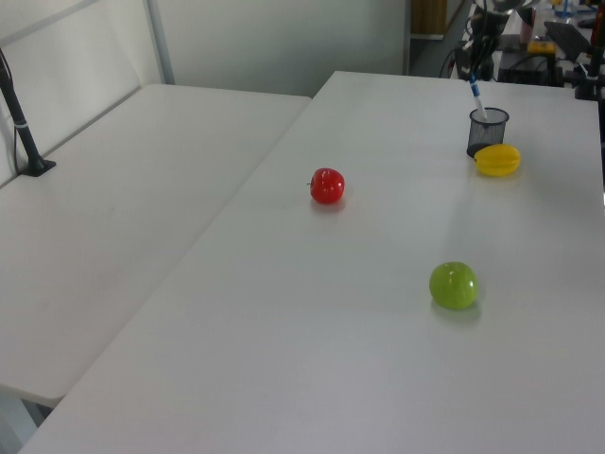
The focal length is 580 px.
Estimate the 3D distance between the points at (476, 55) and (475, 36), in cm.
5.0
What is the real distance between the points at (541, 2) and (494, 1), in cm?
9.3
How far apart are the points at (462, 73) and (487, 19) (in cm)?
14.7
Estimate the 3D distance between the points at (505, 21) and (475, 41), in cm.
7.2
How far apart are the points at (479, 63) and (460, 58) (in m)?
0.07
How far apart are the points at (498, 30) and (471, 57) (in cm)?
8.7
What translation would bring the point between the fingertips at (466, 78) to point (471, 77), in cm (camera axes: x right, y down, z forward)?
1.1, -0.4, -0.1
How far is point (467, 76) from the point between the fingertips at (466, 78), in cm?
2.4
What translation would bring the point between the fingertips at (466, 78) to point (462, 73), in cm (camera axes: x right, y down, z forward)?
-1.6, -0.7, -2.5
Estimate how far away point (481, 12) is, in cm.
123.5
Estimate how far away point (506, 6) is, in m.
1.08
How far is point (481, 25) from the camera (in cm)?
124.5
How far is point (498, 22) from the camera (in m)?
1.23
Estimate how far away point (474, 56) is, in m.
1.31
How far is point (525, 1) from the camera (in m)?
1.06
